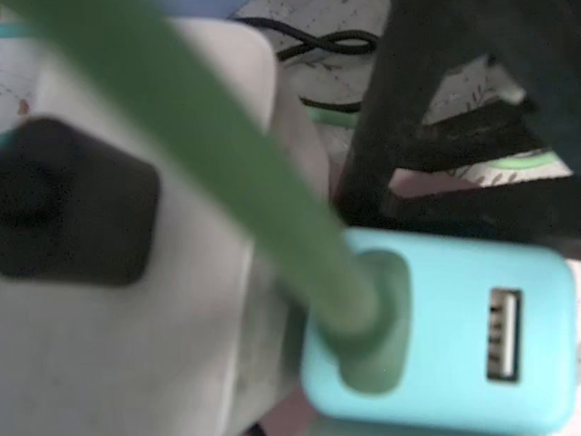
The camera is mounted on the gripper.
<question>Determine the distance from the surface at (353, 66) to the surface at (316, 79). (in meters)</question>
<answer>0.013</answer>
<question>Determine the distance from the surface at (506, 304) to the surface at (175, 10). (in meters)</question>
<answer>0.123</answer>
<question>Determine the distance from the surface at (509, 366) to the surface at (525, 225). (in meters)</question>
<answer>0.023</answer>
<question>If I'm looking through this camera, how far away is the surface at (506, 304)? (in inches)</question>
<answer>2.8</answer>
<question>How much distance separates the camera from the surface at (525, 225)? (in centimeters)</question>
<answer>7.7</answer>
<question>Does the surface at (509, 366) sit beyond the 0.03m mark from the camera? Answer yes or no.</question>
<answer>Yes</answer>
